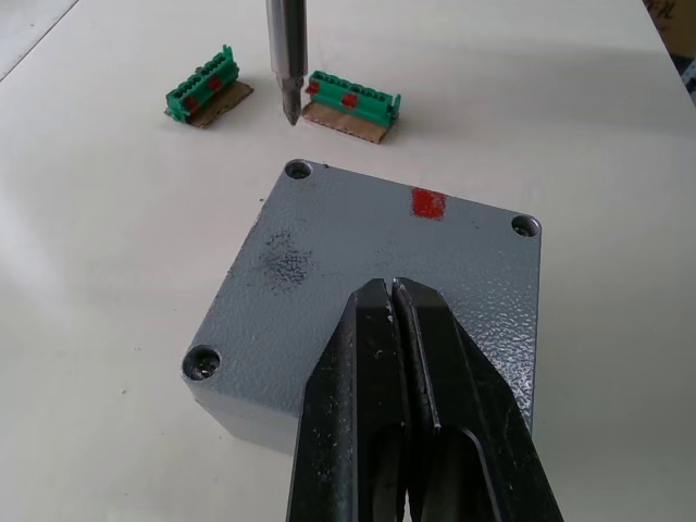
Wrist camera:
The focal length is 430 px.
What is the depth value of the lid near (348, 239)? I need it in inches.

4.6 inches

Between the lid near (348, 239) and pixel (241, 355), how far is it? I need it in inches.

1.6 inches

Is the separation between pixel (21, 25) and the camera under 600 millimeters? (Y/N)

Y

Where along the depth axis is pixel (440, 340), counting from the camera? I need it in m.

0.072 meters

